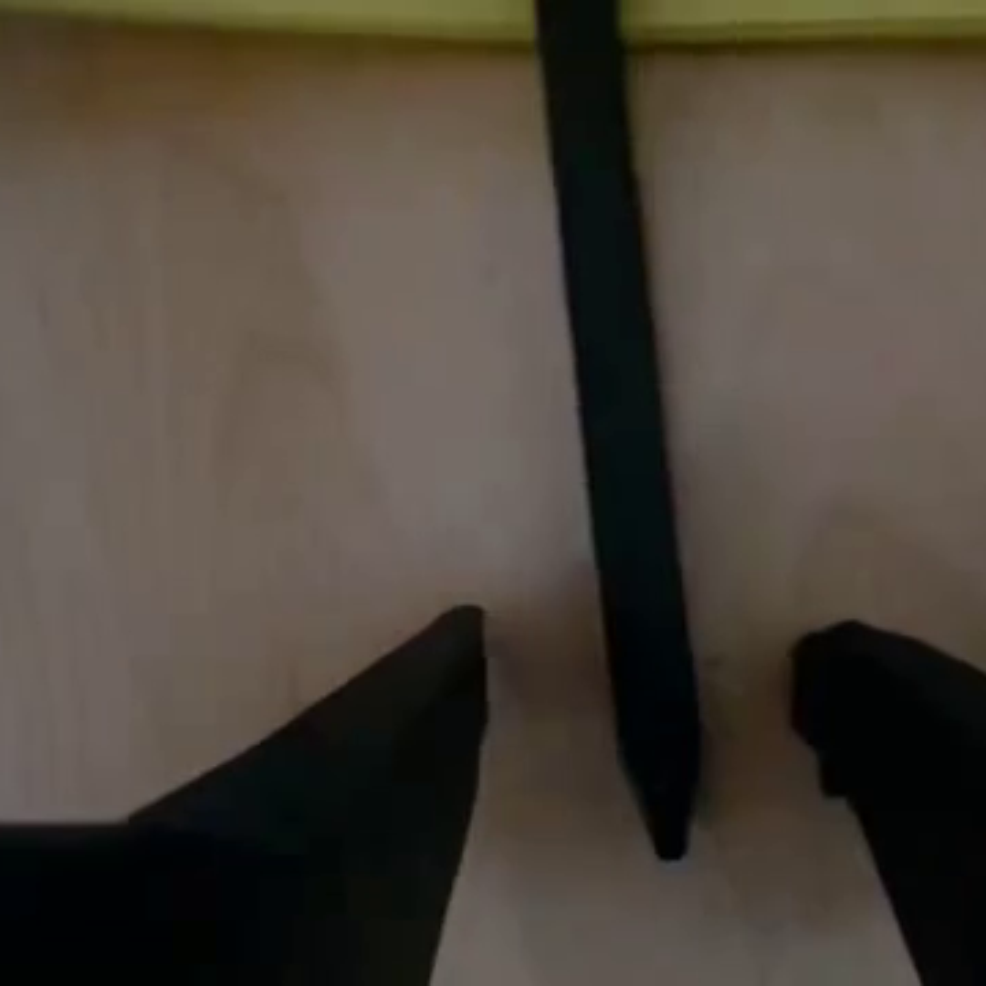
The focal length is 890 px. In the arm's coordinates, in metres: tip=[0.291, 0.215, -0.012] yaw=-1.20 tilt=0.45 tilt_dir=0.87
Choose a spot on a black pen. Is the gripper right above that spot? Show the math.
Black pen: pixel (617, 412)
Spot straight below the gripper: (656, 647)
Error right in the picture ~ -0.003 m
Error up in the picture ~ 0.028 m
Picture right, in the arm's axes = (cos(yaw), sin(yaw)) = (cos(-1.20), sin(-1.20)) = (0.362, -0.932)
Picture up, in the arm's axes = (-sin(yaw), cos(yaw)) = (0.932, 0.362)
Move = error right * picture right + error up * picture up = -0.003 * (0.362, -0.932) + 0.028 * (0.932, 0.362) = (0.025, 0.013) m
Target = tip + move = (0.291, 0.215) + (0.025, 0.013) = (0.316, 0.228) m
Distance to move = sqrt(0.025**2 + 0.013**2) = 0.028 m
Lined up (within 0.02 m)? 0.028 >= 0.02, so no
